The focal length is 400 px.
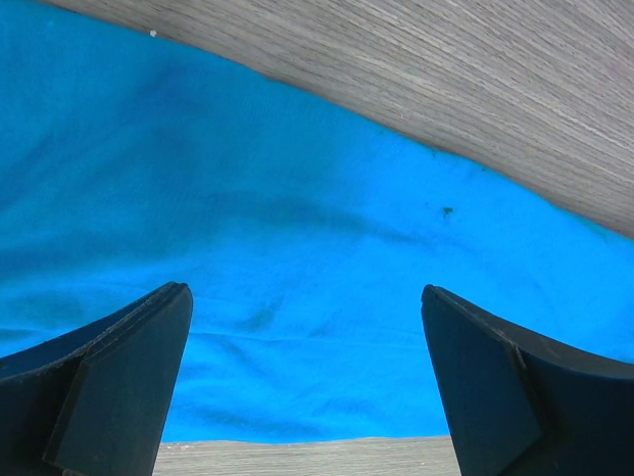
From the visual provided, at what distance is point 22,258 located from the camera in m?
0.155

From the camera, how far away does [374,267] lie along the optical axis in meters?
0.218

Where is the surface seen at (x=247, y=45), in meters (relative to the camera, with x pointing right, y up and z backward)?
(-0.027, 0.074, -0.154)

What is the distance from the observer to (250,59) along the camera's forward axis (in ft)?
0.514

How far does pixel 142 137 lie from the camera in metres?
0.153

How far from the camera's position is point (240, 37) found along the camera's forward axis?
15.2 centimetres

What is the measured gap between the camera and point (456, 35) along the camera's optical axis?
0.182m

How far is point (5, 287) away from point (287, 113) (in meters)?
0.133

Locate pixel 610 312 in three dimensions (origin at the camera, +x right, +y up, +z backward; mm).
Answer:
(237, -60, -321)

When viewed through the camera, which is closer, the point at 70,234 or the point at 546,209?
the point at 70,234

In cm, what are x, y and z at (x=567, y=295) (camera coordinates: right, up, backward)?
(18.3, -4.2, -29.1)

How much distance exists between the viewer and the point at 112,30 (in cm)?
13.6

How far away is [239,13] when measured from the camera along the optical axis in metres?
0.149

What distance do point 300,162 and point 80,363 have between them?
0.410ft

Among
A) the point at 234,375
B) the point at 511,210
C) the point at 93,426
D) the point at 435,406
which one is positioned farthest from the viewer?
the point at 435,406

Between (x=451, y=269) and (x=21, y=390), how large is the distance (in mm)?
218

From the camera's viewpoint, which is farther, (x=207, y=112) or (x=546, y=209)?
(x=546, y=209)

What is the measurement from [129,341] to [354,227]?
0.425 feet

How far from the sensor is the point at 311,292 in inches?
8.31

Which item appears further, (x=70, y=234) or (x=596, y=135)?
(x=596, y=135)

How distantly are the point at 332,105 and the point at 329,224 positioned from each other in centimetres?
5.6

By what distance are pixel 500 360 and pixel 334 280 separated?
0.129 meters

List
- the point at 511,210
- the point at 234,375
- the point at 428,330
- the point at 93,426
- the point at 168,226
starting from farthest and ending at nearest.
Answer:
the point at 511,210 > the point at 234,375 > the point at 168,226 > the point at 428,330 > the point at 93,426
